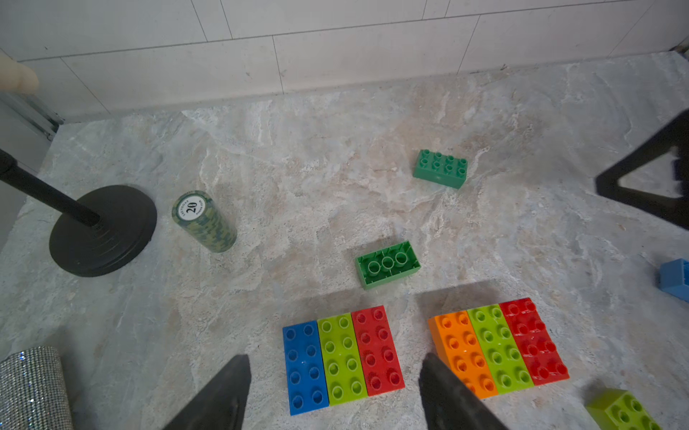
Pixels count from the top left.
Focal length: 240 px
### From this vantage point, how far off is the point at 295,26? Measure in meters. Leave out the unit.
0.360

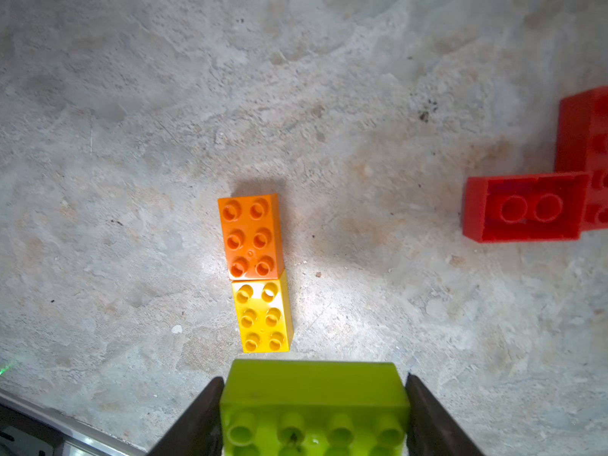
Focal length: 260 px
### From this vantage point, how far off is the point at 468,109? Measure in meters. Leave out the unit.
0.145

